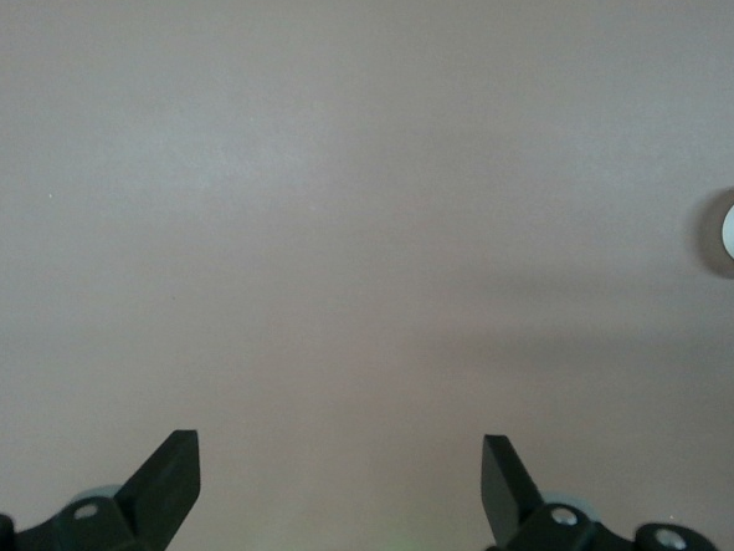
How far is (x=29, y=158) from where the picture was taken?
24.72 inches

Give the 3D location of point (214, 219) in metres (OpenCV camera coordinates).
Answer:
(-0.200, -0.073, 0.632)

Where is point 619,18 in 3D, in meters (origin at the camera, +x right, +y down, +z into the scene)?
(0.312, -0.318, 0.590)

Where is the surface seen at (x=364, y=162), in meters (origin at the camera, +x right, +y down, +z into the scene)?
(-0.003, -0.145, 0.619)

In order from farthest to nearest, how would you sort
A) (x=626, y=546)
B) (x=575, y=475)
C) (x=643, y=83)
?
(x=575, y=475)
(x=643, y=83)
(x=626, y=546)

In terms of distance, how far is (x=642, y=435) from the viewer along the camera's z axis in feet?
2.139

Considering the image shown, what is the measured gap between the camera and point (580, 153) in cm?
61.1

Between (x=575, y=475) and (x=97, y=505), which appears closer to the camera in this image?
(x=97, y=505)

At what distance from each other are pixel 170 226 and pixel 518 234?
1.496 ft

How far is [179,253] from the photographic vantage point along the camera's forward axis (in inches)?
25.15

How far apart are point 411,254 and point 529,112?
233mm

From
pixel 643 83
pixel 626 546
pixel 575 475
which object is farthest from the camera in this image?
pixel 575 475

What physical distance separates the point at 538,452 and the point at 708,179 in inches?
16.62

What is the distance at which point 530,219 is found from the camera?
2.042 feet

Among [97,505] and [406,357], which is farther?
[406,357]

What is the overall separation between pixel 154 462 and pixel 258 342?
1.744 feet

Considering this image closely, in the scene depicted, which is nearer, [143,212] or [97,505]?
[97,505]

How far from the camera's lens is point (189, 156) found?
62.3 cm

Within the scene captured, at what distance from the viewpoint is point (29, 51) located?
611mm

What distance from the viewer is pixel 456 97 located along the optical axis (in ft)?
1.991

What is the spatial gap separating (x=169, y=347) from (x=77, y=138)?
297mm

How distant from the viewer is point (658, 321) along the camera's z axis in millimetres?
633

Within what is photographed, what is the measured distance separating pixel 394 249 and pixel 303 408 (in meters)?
0.251
